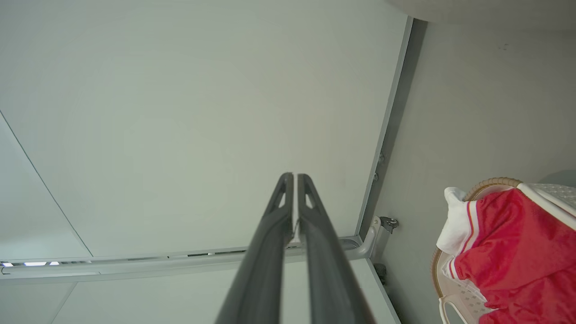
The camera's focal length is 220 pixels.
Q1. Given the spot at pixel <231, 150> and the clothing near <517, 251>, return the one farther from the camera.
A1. The spot at pixel <231, 150>

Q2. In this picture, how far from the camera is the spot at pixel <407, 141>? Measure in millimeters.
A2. 783 mm

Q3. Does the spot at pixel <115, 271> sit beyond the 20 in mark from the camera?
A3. Yep

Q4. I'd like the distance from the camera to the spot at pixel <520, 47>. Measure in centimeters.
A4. 40.5 cm

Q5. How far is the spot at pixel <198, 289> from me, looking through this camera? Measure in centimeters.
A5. 84.8 cm

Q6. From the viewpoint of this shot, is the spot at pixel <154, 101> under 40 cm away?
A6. Nope

